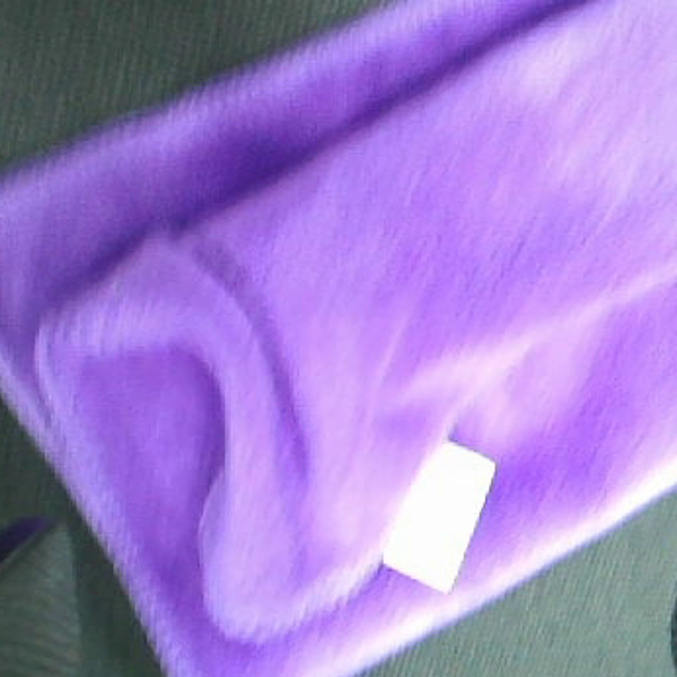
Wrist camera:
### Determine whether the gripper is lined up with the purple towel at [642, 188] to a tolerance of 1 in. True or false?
False

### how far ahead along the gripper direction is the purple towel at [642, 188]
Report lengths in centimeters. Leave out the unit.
12

